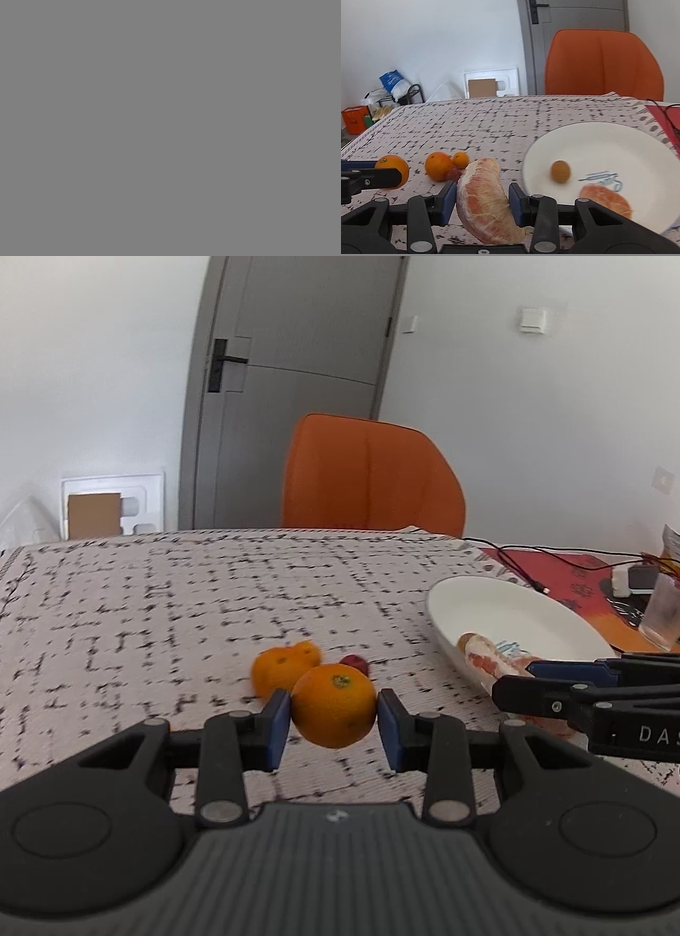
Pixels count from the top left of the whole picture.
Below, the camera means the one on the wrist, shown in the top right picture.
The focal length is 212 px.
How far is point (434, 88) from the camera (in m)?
1.945
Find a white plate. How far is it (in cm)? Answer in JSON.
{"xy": [647, 144], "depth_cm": 22.7}
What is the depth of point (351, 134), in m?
2.396
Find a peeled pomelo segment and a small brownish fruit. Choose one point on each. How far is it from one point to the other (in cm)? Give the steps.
Peeled pomelo segment: at (486, 203), depth: about 11.6 cm
Small brownish fruit: at (560, 171), depth: about 23.4 cm
Gap across the image: about 8.9 cm
Depth gap = 23.4 - 11.6 = 11.8 cm
Distance = sqrt(gap across the image^2 + depth gap^2) = sqrt(8.9^2 + 11.8^2) = 14.8 cm
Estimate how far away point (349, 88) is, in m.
2.207
